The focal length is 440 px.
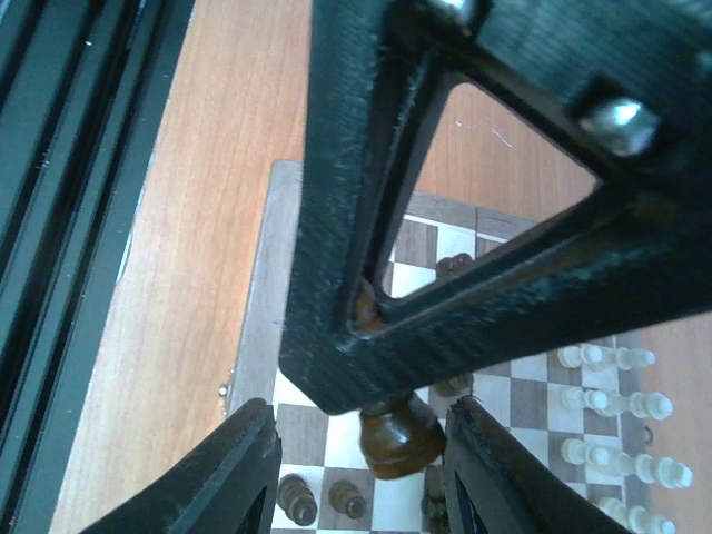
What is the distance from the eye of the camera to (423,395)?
26.1cm

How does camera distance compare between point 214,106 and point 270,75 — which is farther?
point 270,75

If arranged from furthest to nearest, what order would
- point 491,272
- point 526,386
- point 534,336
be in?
point 526,386
point 491,272
point 534,336

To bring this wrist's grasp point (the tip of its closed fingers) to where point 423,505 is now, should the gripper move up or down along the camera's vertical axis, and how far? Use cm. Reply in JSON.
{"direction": "down", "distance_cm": 9.9}

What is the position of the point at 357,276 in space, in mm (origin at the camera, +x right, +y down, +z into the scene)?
(0, 2, 70)

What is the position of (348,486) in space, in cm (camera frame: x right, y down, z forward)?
(-0.4, 11.7, 23.0)

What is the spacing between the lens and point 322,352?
2.98 inches

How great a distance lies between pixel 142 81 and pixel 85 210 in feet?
0.314

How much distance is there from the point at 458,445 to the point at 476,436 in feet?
0.041

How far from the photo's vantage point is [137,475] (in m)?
0.228

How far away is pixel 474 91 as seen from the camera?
1.212ft

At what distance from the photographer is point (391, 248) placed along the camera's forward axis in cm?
8.9

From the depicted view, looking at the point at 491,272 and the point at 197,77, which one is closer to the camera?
the point at 491,272

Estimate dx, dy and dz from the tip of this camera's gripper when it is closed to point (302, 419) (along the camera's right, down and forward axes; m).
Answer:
(-0.031, 0.050, 0.142)

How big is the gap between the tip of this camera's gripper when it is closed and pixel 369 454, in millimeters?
14

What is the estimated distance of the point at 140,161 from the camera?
277mm

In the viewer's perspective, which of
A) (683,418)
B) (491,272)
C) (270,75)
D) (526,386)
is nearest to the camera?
(491,272)

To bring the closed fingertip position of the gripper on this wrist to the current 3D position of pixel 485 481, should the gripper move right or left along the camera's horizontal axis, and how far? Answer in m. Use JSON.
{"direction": "right", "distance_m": 0.018}

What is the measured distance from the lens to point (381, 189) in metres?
0.066

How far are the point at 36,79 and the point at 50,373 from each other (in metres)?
0.176

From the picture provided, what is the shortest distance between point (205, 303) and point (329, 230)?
0.215 metres

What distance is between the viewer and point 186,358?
249 millimetres

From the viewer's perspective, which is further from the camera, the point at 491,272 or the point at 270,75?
the point at 270,75

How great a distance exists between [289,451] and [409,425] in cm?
17.0

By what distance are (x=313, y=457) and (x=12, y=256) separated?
198 mm

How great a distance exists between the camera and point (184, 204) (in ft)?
0.887

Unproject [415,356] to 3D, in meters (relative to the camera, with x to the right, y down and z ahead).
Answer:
(0.009, 0.014, 0.067)
